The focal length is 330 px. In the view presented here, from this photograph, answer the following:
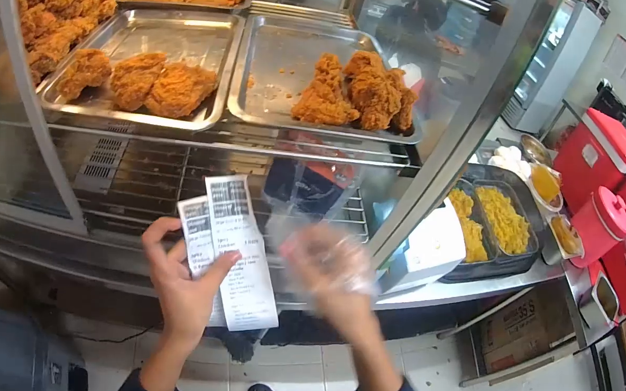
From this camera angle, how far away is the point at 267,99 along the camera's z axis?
0.424 metres

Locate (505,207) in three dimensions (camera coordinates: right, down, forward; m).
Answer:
(0.606, 0.056, 0.902)

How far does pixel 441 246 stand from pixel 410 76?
1.512 ft

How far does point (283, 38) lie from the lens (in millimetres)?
549

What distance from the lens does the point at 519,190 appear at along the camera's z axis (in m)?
0.981

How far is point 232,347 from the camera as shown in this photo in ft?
3.443

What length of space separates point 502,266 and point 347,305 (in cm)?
72.8

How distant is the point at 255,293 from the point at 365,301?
0.118m

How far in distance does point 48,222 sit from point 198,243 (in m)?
0.308

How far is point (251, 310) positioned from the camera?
0.340 m

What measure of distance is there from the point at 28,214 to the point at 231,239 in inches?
14.51

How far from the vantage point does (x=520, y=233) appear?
866mm

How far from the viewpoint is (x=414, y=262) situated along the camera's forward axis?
596 mm

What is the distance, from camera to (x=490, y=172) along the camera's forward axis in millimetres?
1029

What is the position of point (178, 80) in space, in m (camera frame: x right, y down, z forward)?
(-0.162, -0.137, 0.354)

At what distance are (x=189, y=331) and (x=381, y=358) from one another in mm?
204

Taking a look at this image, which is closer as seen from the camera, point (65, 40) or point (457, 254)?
point (65, 40)

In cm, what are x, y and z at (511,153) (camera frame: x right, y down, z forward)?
(81.5, -14.4, 115.0)

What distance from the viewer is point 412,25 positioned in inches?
48.78
